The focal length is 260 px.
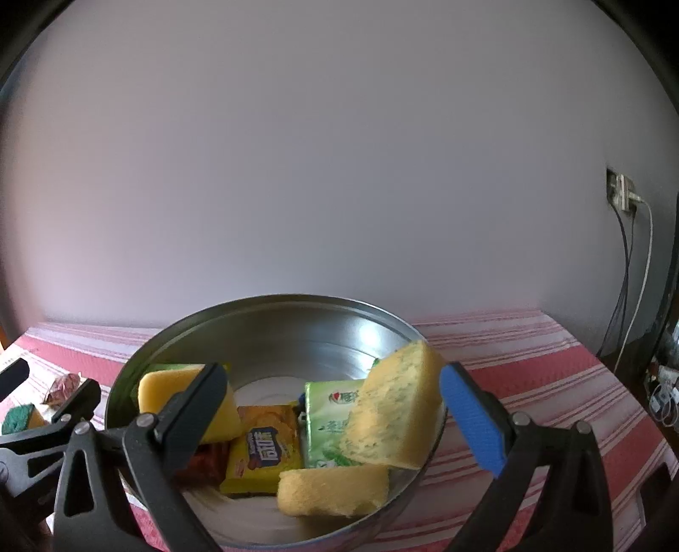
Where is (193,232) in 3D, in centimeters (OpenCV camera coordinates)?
(-17.0, -7.3, 28.7)

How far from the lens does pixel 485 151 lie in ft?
0.816

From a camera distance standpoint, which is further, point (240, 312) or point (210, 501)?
point (240, 312)

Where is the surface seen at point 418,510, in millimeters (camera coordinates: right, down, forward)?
(53, 136, 114)

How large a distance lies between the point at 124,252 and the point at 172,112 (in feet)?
0.674

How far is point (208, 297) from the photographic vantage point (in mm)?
321

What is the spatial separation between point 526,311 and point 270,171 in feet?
1.363

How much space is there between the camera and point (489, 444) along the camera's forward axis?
6.3 centimetres

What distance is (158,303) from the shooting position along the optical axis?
323mm

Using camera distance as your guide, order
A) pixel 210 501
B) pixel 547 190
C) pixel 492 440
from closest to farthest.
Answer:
pixel 492 440 → pixel 210 501 → pixel 547 190

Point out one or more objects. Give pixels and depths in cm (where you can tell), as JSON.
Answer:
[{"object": "reddish wrapped candy", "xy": [62, 387]}, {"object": "round metal tin", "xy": [272, 314], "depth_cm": 26.5}]

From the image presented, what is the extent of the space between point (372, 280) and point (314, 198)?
4.68 inches

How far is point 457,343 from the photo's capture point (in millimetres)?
281

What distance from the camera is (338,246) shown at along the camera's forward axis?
300 mm

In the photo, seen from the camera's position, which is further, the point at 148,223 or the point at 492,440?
the point at 148,223

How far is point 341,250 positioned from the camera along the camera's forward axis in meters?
0.302

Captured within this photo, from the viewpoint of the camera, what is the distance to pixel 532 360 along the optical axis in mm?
232

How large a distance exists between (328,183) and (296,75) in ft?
0.441
